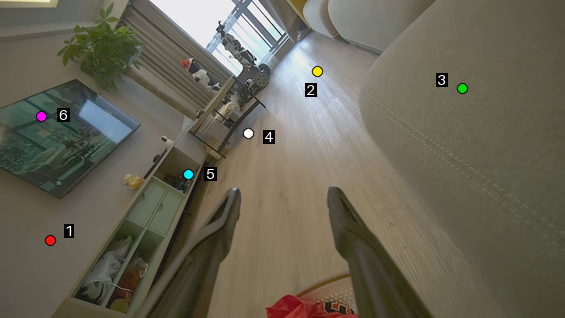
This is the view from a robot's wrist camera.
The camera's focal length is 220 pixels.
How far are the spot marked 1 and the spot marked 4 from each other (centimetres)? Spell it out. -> One hundred sixty-four centimetres
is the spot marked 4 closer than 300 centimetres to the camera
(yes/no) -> Yes
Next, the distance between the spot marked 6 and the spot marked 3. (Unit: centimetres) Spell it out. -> Two hundred seventy-four centimetres
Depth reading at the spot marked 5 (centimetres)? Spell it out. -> Two hundred twenty-two centimetres
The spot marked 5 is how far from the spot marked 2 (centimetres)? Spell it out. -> One hundred fifty-seven centimetres
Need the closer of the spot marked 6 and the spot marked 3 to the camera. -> The spot marked 3
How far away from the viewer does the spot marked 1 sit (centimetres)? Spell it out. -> One hundred thirty-five centimetres
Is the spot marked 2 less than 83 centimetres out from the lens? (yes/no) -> No
